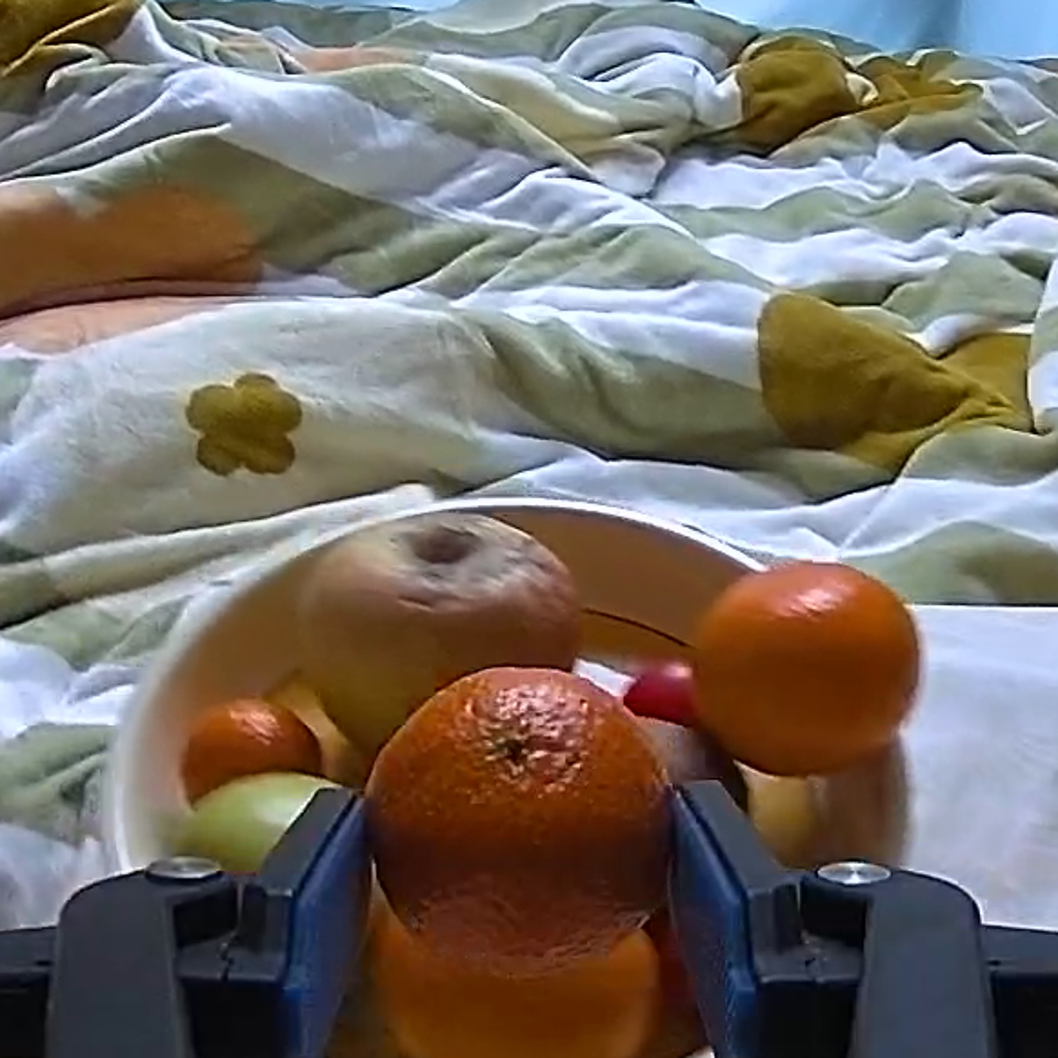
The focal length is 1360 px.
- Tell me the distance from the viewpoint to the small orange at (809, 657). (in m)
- 0.300m.
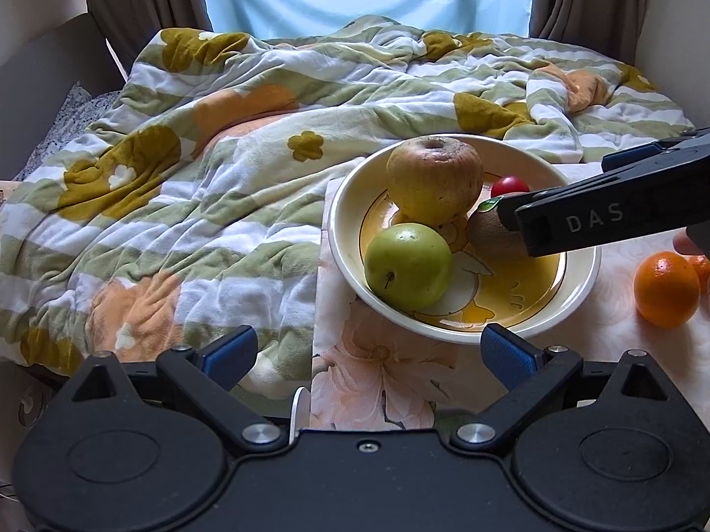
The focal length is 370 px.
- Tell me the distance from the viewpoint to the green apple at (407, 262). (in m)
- 0.201m.
